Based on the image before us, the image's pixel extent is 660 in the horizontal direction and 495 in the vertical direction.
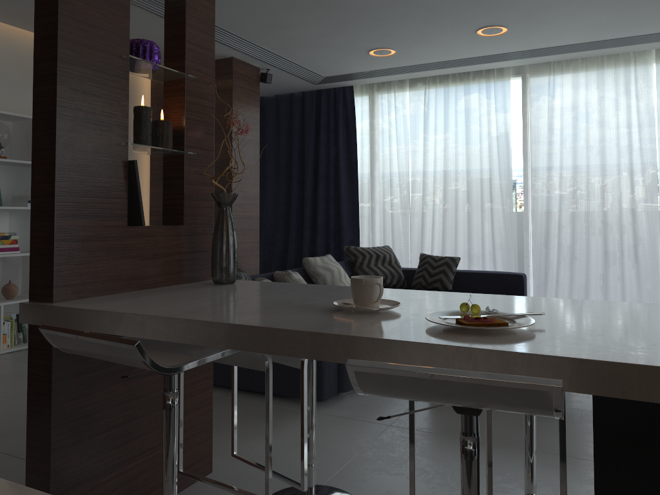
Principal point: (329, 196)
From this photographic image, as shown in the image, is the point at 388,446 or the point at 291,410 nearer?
the point at 388,446

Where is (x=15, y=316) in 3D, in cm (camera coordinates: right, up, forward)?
(-244, -93, 442)

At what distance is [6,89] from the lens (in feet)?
15.2

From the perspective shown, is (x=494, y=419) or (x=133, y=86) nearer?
(x=494, y=419)

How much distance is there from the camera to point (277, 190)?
7.07 m

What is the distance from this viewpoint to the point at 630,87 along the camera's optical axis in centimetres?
531

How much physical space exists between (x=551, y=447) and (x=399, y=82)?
4.63 m

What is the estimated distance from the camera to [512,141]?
19.6ft

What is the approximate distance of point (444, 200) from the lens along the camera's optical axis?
613 cm

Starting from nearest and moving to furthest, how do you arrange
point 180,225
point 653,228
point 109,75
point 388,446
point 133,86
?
point 109,75
point 180,225
point 388,446
point 653,228
point 133,86

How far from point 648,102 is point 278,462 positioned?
15.5 ft

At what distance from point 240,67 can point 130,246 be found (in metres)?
3.90

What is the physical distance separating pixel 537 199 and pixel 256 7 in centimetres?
334

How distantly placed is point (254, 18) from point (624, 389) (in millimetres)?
3985

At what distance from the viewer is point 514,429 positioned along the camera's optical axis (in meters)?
2.71

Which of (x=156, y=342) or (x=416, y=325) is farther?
(x=156, y=342)

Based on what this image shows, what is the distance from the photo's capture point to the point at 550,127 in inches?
220

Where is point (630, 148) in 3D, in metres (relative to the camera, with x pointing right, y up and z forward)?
(2.79, 0.45, 5.28)

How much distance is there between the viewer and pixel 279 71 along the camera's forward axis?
19.6ft

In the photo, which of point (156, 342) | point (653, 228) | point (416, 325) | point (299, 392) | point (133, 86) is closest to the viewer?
point (416, 325)

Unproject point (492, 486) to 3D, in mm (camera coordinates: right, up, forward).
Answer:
(445, -796, 1565)

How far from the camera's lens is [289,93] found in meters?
6.99

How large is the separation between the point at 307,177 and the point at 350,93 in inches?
43.6
